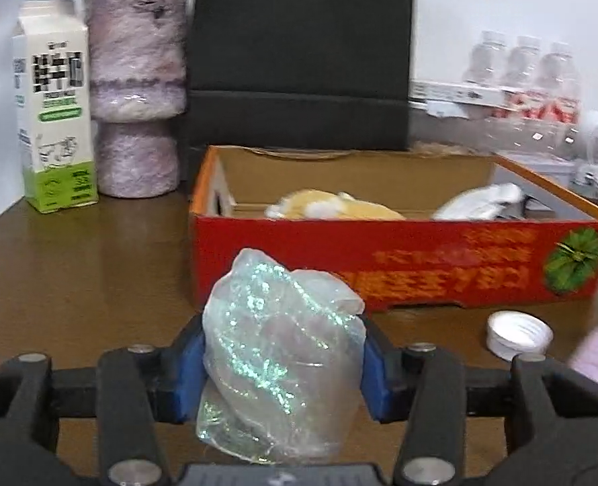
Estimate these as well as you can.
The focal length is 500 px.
**does the spot at x=254, y=432 sit further than 26 centimetres away from the lens**
no

**The spot at x=445, y=170 — depth? In cm, please.**
That's 55.2 centimetres.

**In terms of distance to the camera, which is greater: the spot at x=4, y=234 or the spot at x=191, y=101?**
It's the spot at x=191, y=101.

**Can you tell how far the spot at x=72, y=124 is from the camera? In cm, please.**
Around 49.6 centimetres.

**Judging from the image, how far is the spot at x=191, y=101 from the spot at x=72, y=124? In cm, please.**
That's roughly 13.8 centimetres.

**Find the depth of the spot at x=538, y=391. In cm, please.**
I'd say 8.4 centimetres.

**Estimate how far from the lens the spot at x=158, y=400 is. In cm, please.**
About 10.0 centimetres from the camera.

**How much distance lies between the spot at x=158, y=400 and the spot at x=4, y=234, point to point? In cm, please.**
The distance is about 43.5 centimetres.

